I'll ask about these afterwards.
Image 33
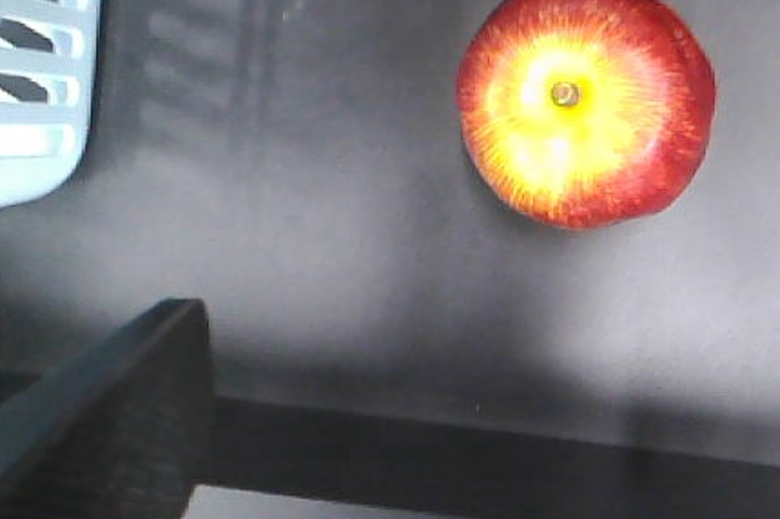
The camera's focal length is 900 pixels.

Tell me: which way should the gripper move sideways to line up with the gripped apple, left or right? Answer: right
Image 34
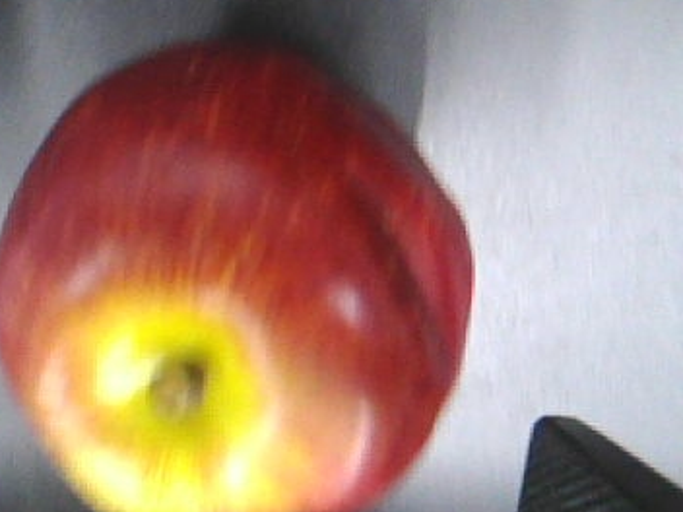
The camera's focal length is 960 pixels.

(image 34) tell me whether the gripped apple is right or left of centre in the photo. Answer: left
